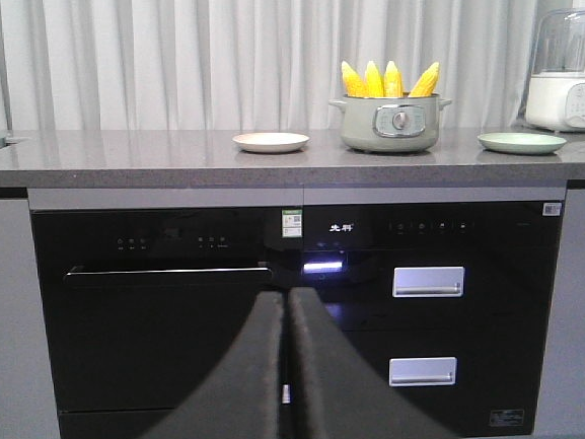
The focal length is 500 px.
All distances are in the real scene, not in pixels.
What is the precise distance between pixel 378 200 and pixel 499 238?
286 millimetres

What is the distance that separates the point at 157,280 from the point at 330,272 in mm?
384

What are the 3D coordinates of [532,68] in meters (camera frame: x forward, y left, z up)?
(1.623, -0.771, 0.486)

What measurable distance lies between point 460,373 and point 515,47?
1051 millimetres

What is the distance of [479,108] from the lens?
5.519 feet

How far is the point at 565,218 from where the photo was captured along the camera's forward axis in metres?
1.135

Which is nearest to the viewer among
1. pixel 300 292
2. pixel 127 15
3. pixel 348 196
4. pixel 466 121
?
pixel 300 292

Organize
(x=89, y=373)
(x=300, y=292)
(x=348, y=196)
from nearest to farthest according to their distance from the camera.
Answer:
1. (x=300, y=292)
2. (x=348, y=196)
3. (x=89, y=373)

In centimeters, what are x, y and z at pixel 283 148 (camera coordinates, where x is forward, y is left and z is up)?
(119.5, 2.2, 17.0)

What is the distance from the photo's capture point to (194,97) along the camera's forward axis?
63.75 inches

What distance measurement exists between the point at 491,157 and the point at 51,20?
1.349 metres

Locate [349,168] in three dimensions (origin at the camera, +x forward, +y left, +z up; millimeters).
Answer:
(1068, -121, 108)

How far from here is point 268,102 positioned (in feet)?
5.364

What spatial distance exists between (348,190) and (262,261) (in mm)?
249

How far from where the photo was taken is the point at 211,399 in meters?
0.075

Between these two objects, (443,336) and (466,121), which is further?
(466,121)

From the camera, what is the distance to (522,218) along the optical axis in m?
1.125

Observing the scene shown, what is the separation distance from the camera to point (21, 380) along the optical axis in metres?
1.181

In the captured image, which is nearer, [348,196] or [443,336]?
[348,196]

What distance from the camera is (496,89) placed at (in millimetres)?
1650

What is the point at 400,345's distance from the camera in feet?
3.996

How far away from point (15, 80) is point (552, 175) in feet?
5.120
